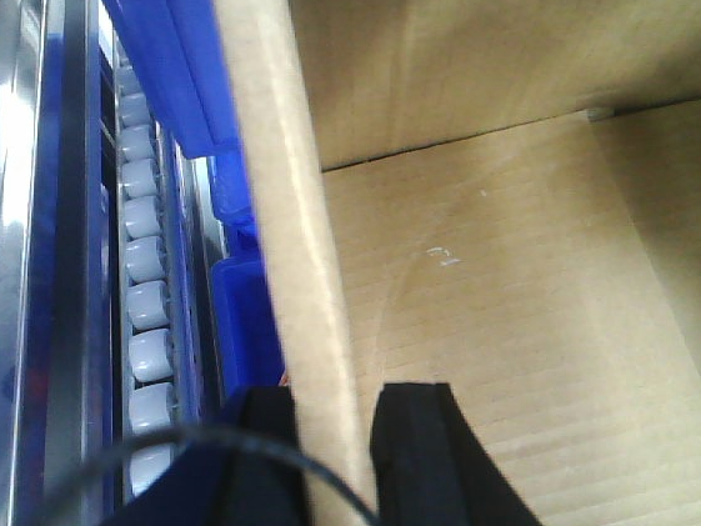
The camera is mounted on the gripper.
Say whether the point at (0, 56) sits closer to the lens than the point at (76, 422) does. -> No.
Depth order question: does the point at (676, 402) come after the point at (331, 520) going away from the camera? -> Yes.
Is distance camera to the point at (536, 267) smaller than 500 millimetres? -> Yes.
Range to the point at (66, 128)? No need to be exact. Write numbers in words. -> Four hundred fifty-one millimetres.
